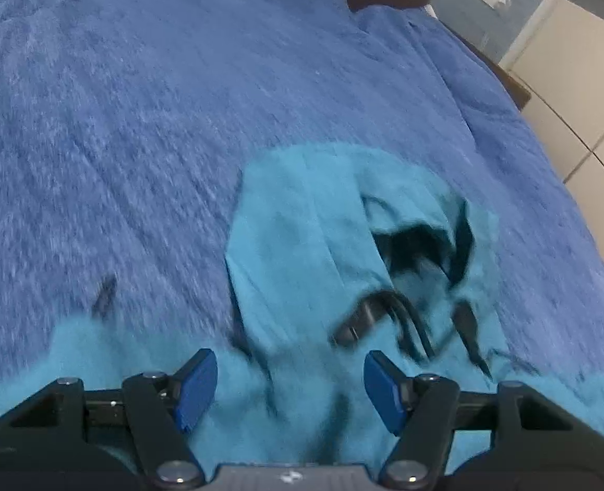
Checking: how far is the point at (434, 226) from my camera right now? Report lengths in cm. Format: JSON
Answer:
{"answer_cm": 32.7}
Seen from the camera, which is farther off, the point at (495, 321) or the blue bedspread located at (47, 126)? Format: JSON
Answer:
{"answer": "point at (495, 321)"}
Pick the nearer of the point at (251, 95) and the point at (75, 181). Format: JSON
Answer:
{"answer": "point at (75, 181)"}
Distance, the teal hoodie located at (302, 240) to the blue bedspread located at (47, 126)? Report lengths in cm. Format: JSON
Answer:
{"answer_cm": 26.8}
Camera distance of the teal hoodie located at (302, 240)? Report lengths in cm. Format: JSON
Answer:
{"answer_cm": 29.6}
In terms of depth, which comes first from the camera: the point at (58, 297) or the point at (10, 47)? Format: JSON
Answer:
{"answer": "point at (58, 297)"}
From where this photo was taken, how far away is the point at (546, 295)? Report lengths in cm. Format: JSON
Answer:
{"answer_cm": 46.6}
